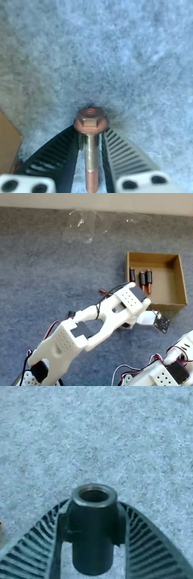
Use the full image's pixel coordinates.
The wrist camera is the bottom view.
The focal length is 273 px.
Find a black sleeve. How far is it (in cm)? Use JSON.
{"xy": [91, 527], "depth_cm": 11.3}
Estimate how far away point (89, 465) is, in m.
0.23
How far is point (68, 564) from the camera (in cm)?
18.1
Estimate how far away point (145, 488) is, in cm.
21.0
